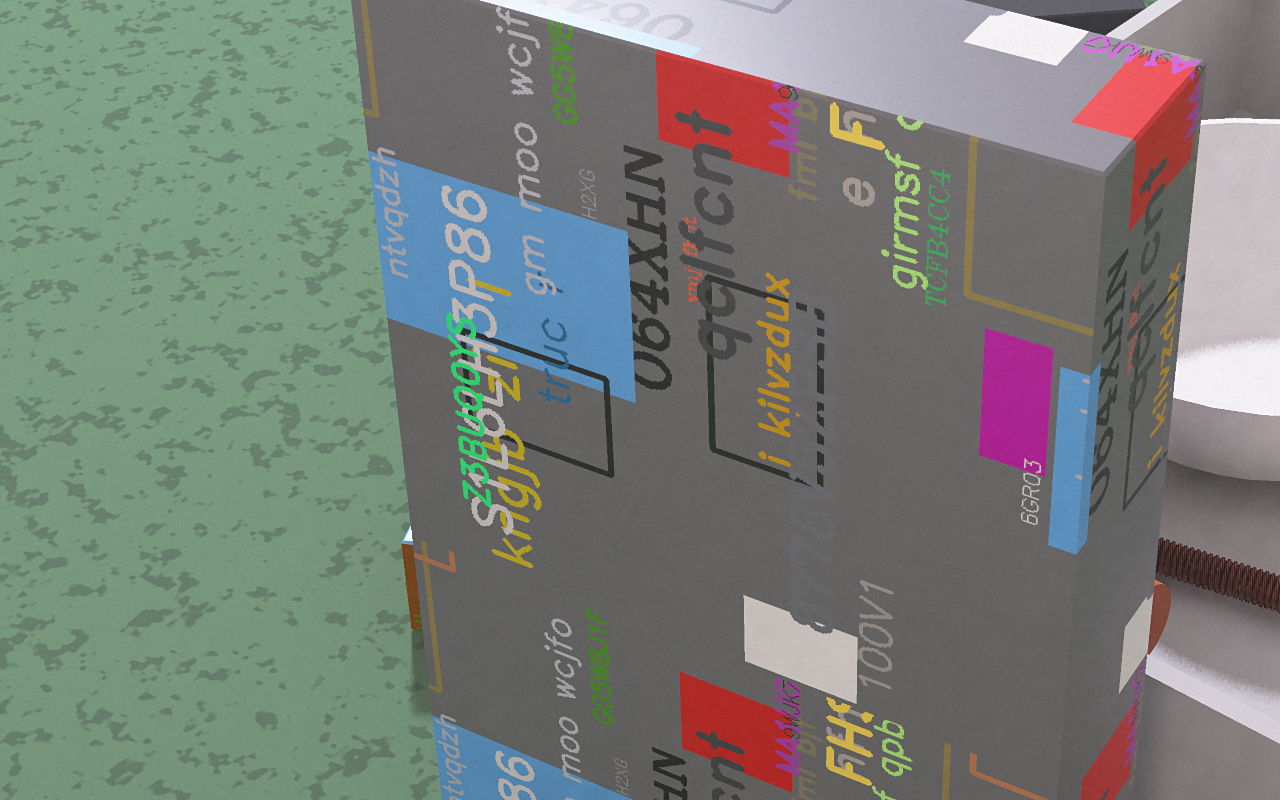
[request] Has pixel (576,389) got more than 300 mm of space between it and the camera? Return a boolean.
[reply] True
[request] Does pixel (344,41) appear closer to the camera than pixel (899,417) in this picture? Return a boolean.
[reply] False
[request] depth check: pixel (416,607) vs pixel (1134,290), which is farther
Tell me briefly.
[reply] Pixel (416,607).
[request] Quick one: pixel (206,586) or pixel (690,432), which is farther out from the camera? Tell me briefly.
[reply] I'd go with pixel (206,586).
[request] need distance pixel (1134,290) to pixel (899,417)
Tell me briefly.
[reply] My estimate is 61 mm.
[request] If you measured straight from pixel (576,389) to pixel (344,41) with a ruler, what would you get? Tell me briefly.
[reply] Close to 554 mm.
